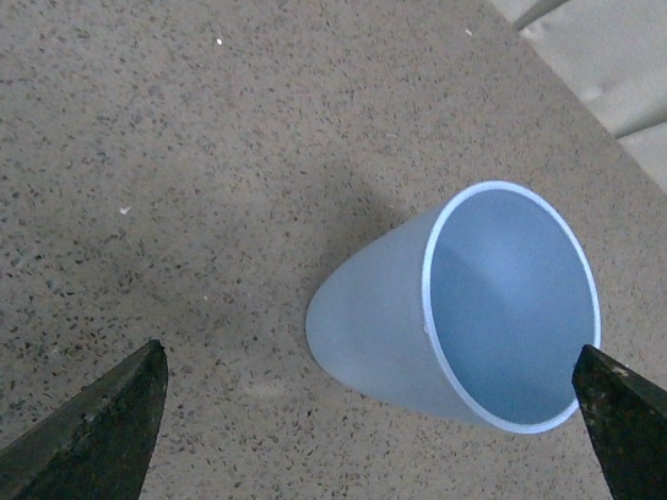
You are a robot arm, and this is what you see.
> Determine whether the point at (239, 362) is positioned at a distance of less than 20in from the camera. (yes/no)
yes
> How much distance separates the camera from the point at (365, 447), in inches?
about 9in
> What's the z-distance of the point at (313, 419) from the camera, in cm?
about 22cm
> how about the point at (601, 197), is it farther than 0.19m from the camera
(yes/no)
yes
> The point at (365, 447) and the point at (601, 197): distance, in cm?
about 27cm
